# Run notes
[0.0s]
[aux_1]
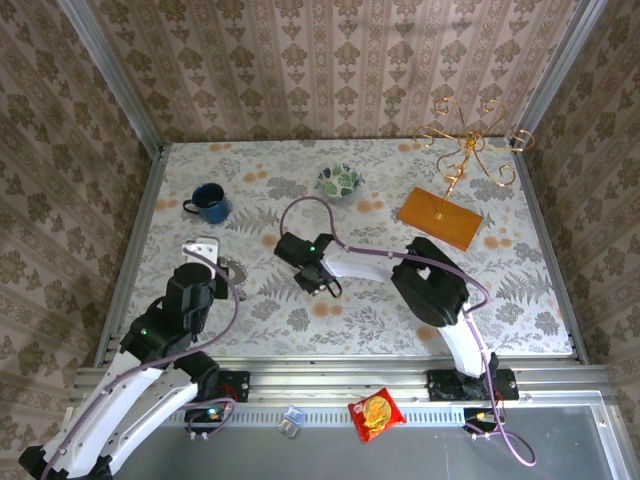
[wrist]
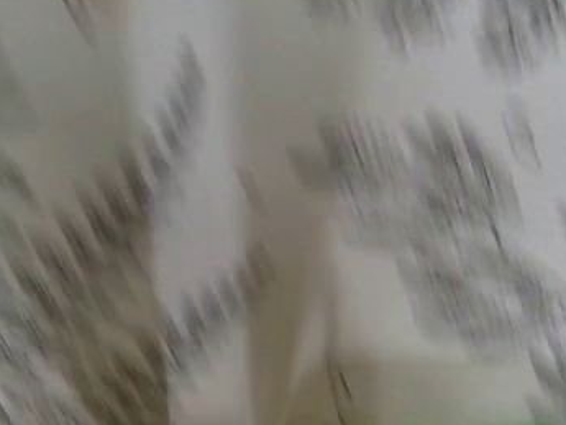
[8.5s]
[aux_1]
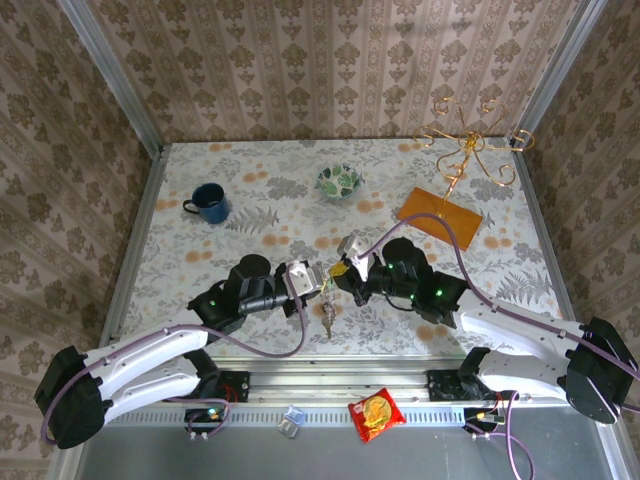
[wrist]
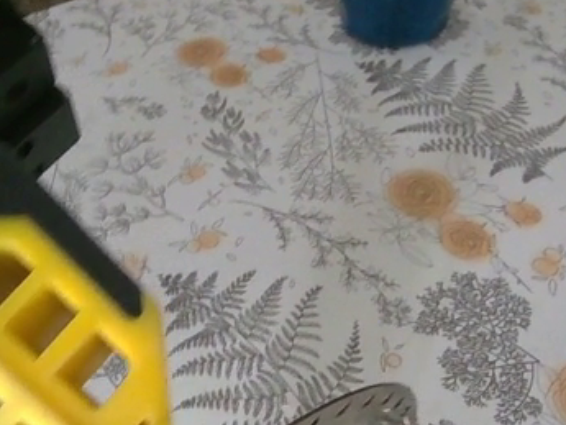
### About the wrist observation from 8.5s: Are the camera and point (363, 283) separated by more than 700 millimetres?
nope

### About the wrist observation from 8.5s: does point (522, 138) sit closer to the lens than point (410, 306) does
nope

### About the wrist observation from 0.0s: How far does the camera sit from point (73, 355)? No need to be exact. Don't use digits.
eighty-four millimetres

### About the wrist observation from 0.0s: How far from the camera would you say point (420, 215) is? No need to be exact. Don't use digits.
ninety-three millimetres

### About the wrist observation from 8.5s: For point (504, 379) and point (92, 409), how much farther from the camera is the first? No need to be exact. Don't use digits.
two hundred seven millimetres

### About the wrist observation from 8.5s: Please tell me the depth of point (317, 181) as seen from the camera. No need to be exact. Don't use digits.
four hundred four millimetres

